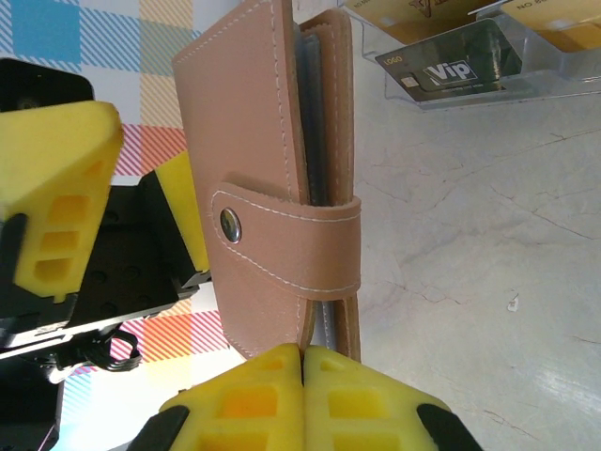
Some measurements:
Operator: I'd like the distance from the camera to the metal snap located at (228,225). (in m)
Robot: 0.099 metres
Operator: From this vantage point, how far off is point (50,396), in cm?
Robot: 22.6 centimetres
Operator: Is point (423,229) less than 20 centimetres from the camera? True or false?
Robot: false
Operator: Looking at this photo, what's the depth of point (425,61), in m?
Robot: 0.213 metres
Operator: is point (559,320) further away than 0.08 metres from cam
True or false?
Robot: true
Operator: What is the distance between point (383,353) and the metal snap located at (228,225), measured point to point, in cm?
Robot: 25.8 centimetres
